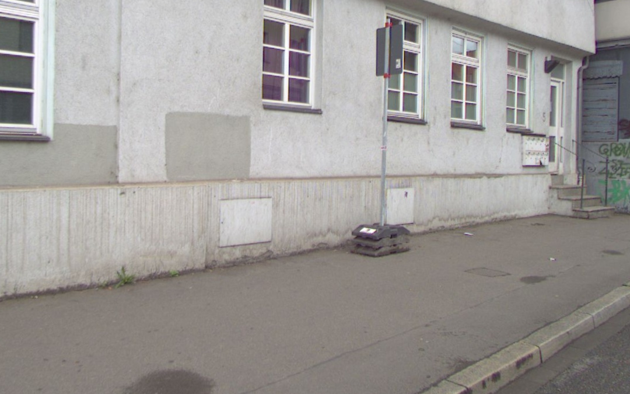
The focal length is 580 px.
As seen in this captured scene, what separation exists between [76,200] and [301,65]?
394 centimetres

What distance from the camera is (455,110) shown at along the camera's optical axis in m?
10.7

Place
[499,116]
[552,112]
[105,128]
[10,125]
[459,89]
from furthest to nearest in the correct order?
[552,112] → [499,116] → [459,89] → [105,128] → [10,125]

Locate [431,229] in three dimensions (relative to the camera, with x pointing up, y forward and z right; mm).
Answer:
(-482, 9831, 1842)

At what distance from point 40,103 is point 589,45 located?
12530 mm

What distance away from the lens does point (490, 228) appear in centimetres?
1054

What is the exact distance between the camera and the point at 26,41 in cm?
494

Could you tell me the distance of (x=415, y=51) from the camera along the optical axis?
9834 mm

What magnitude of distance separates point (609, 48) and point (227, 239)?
1201 centimetres

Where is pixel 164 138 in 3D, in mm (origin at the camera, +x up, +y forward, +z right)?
(602, 6023, -1611)

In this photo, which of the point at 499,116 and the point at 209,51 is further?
the point at 499,116

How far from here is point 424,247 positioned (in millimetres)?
8366

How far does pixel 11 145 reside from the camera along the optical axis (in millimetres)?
4854

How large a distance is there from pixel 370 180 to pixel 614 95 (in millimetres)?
9109

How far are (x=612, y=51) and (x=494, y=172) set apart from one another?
568 cm

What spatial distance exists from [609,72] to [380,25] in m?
8.59

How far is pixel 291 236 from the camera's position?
7.42 m

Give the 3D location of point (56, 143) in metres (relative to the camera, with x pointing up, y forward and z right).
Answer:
(0.48, 5.15, -2.42)

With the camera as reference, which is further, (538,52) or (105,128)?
(538,52)

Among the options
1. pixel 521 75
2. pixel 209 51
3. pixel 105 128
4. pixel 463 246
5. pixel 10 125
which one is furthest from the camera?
pixel 521 75

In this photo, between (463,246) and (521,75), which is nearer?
(463,246)

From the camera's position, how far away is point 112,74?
5.56 m

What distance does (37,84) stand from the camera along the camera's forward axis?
5077 mm
